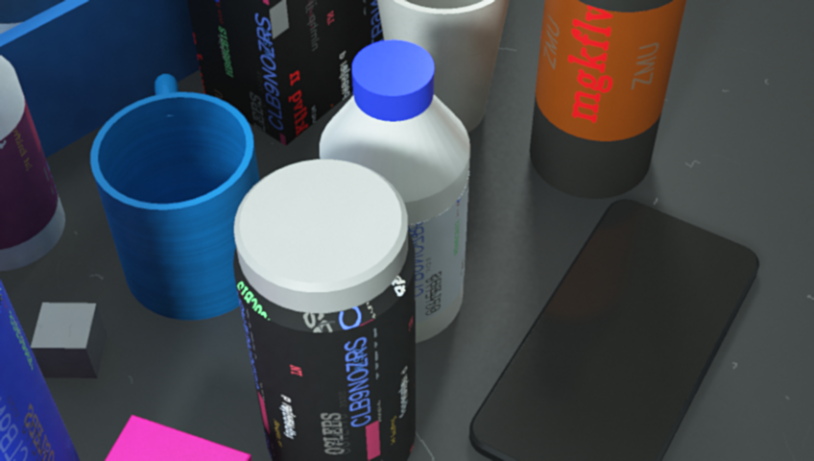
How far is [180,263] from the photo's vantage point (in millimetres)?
499

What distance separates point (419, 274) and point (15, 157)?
0.180 metres

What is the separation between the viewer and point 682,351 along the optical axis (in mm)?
509

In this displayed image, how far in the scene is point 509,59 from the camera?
25.14 inches

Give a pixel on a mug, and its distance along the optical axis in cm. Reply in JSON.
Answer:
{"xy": [174, 168], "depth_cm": 54.6}

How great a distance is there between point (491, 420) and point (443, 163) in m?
0.111

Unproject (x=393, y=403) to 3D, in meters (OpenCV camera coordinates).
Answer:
(-0.005, 0.063, 0.433)

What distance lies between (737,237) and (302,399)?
0.245 m

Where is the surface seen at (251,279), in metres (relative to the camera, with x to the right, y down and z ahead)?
(-0.049, 0.015, 0.381)

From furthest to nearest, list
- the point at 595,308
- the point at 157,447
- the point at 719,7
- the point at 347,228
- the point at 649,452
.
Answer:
1. the point at 719,7
2. the point at 595,308
3. the point at 649,452
4. the point at 157,447
5. the point at 347,228

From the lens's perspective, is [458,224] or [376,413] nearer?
[376,413]

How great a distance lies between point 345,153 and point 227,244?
0.081 meters

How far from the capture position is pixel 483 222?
56.6 cm

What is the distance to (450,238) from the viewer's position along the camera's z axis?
0.481 meters

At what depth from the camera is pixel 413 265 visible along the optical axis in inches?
15.66

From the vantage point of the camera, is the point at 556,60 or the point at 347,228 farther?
the point at 556,60

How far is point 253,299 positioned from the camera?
1.272 ft

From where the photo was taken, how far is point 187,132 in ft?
1.739

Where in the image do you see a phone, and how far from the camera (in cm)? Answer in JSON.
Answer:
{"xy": [618, 344], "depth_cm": 51.1}
